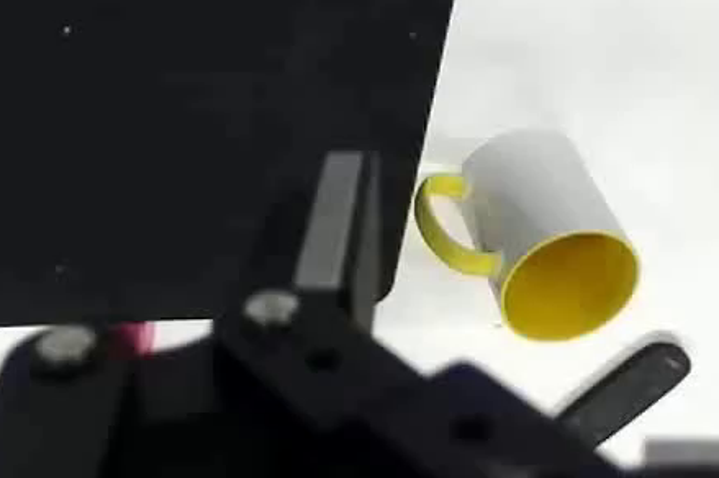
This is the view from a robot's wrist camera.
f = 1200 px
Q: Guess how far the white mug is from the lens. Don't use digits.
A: sixty-eight centimetres
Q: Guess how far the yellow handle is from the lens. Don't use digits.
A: sixty-five centimetres
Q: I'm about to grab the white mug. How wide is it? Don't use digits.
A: eight centimetres
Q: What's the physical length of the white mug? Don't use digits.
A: twelve centimetres
